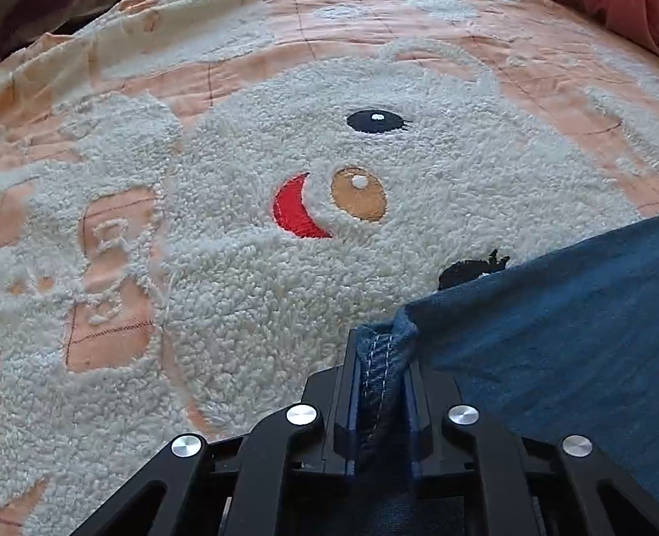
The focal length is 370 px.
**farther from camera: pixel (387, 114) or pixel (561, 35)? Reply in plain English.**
Depth comparison of pixel (387, 114) and pixel (561, 35): the farther is pixel (561, 35).

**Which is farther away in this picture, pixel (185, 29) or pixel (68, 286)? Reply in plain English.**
Comparing how far pixel (185, 29) and pixel (68, 286) are from the camera, the farther is pixel (185, 29).

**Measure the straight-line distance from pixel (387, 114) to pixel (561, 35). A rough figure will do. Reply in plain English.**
The real-world distance between pixel (387, 114) and pixel (561, 35) is approximately 0.34 m.

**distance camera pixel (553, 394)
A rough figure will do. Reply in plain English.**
The camera is separated from pixel (553, 394) by 0.09 m.

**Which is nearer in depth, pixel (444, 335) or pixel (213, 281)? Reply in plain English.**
Pixel (444, 335) and pixel (213, 281) differ in depth, and the closer of them is pixel (444, 335).

